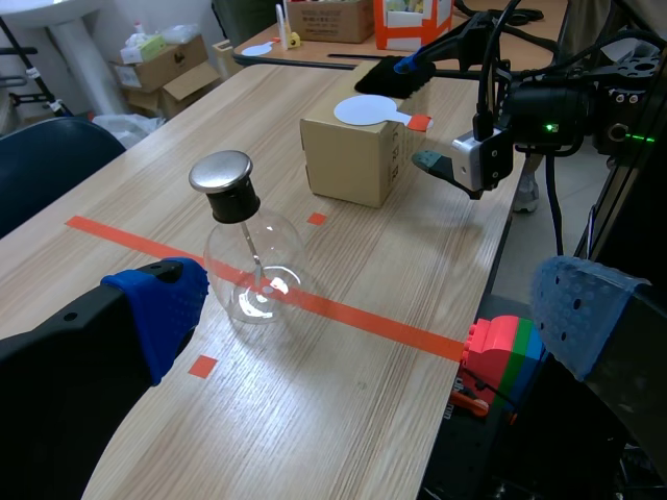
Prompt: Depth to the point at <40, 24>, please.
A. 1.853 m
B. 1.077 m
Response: A.

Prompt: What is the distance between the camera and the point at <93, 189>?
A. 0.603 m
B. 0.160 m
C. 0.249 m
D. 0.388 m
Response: A.

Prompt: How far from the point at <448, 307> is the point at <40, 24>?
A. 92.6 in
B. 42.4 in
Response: A.

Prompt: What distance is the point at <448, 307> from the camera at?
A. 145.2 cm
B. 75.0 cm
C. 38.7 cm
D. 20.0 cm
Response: C.

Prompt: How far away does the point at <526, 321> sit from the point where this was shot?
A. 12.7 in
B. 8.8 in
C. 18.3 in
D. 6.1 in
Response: A.

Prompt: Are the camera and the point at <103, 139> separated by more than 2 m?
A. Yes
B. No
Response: B.

